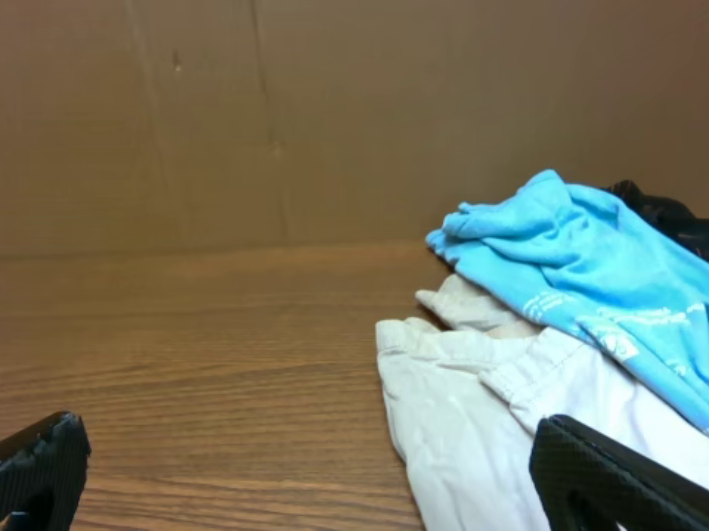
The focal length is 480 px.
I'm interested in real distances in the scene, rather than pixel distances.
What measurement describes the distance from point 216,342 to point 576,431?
0.40 metres

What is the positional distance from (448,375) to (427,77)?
1.164 ft

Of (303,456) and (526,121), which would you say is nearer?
(303,456)

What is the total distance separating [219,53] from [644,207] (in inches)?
18.75

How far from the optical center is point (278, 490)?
0.30 metres

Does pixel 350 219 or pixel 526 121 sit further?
pixel 350 219

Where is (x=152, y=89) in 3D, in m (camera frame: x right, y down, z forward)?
(-0.241, -0.211, 0.549)

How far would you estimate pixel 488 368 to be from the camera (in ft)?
1.09

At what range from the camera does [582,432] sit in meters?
0.09

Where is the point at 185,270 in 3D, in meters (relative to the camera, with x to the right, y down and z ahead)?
(-0.214, 0.007, 0.588)

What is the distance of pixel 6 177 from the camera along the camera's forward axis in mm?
604

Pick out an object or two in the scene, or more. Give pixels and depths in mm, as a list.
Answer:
- blue shirt [594, 266]: 402 mm

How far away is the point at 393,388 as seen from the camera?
0.33 m

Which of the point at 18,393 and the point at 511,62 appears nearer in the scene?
the point at 18,393

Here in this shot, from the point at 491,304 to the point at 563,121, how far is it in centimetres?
27.5

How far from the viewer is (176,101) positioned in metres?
0.56

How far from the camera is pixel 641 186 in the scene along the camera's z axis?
1.960ft

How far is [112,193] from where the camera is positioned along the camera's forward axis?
61.1cm
